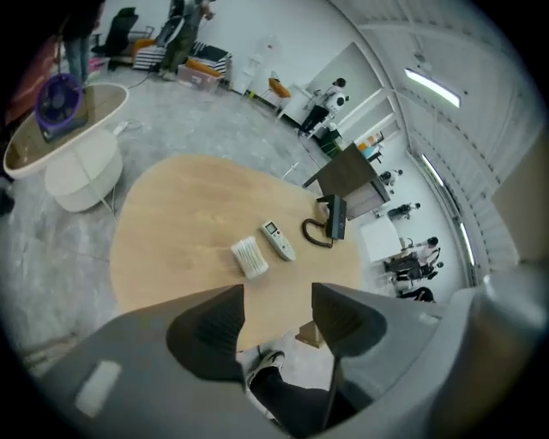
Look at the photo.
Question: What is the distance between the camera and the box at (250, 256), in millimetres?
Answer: Roughly 242 millimetres.

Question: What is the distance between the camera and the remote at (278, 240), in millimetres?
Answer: Roughly 328 millimetres.

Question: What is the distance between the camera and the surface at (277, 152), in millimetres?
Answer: Roughly 1573 millimetres.

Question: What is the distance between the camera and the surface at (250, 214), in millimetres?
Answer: Roughly 338 millimetres.

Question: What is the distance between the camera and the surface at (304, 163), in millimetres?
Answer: Roughly 1949 millimetres.

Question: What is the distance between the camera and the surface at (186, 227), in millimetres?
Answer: Roughly 229 millimetres.

